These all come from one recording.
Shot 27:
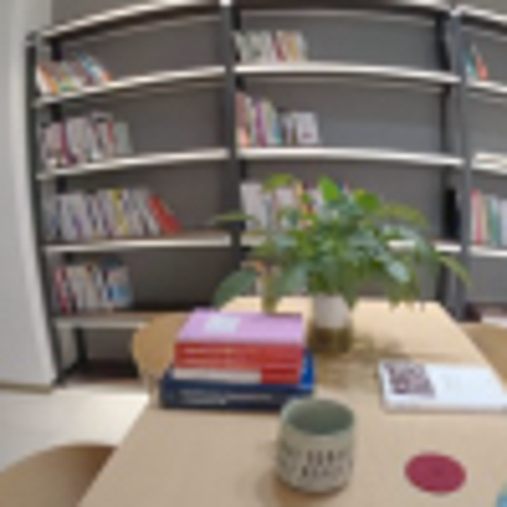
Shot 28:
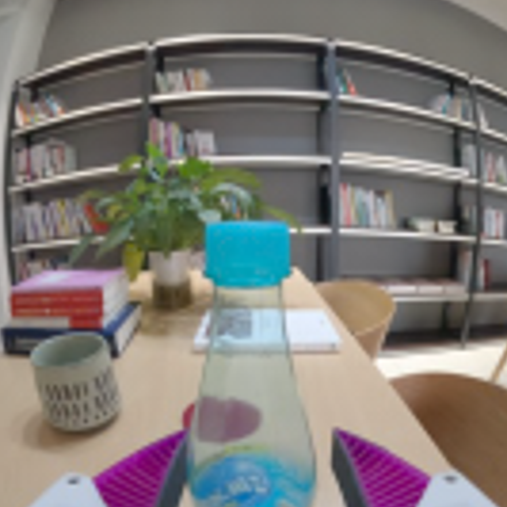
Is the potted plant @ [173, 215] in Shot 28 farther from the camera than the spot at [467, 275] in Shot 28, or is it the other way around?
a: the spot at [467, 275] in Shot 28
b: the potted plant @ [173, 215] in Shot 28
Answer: a
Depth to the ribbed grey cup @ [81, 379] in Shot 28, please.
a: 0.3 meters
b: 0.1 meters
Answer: a
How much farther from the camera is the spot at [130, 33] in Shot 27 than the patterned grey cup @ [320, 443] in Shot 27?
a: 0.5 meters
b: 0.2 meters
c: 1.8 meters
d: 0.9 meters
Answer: c
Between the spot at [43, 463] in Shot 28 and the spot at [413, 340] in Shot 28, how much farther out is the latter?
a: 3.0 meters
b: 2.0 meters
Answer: b
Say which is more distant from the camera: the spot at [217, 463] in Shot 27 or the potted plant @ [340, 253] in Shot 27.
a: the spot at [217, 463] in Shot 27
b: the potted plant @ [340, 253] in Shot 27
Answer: b
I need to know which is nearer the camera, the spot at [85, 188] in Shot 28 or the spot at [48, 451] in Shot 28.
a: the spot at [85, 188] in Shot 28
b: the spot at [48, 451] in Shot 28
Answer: b
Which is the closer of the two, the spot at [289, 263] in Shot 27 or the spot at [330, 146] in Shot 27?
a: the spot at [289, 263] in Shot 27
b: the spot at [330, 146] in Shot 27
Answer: a
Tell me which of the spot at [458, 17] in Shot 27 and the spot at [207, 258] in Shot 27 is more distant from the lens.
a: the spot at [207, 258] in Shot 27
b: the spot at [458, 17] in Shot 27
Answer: a
